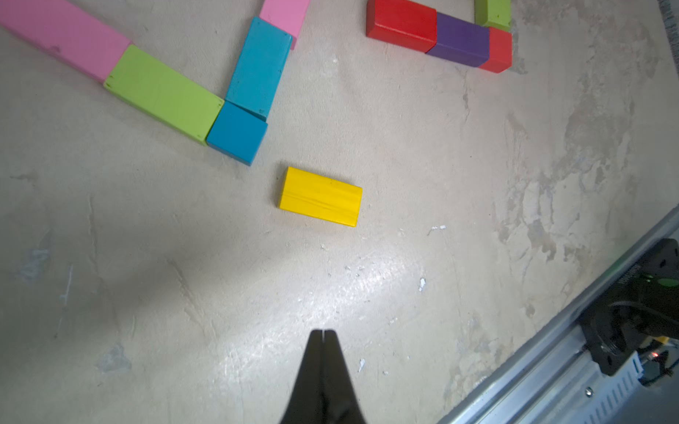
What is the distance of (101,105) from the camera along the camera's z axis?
0.14 meters

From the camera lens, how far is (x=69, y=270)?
0.14 meters

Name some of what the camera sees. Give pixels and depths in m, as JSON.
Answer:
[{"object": "yellow block", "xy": [320, 195], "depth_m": 0.176}, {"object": "teal block", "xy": [260, 65], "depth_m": 0.162}, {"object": "small teal square", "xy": [236, 133], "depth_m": 0.155}, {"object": "lime green block", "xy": [164, 93], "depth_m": 0.141}, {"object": "pink block", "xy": [57, 33], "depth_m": 0.123}]

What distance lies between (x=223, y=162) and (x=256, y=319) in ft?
0.34

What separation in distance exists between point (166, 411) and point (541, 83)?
434 mm

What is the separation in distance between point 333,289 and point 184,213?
0.384 feet

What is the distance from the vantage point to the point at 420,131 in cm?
22.1

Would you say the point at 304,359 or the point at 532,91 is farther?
the point at 532,91

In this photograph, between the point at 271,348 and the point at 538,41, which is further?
the point at 538,41

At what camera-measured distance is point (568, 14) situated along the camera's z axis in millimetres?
296

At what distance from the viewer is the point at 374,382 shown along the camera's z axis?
8.00 inches

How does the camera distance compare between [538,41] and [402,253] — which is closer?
[402,253]

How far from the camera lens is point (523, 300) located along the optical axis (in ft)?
0.86

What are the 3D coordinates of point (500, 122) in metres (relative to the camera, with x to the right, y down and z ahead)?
(0.163, -0.086, 0.256)

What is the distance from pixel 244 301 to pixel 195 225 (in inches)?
2.31

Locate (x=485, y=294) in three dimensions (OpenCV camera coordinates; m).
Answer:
(0.140, 0.074, 0.246)

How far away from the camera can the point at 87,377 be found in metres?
0.14

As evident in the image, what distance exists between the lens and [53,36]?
0.12m
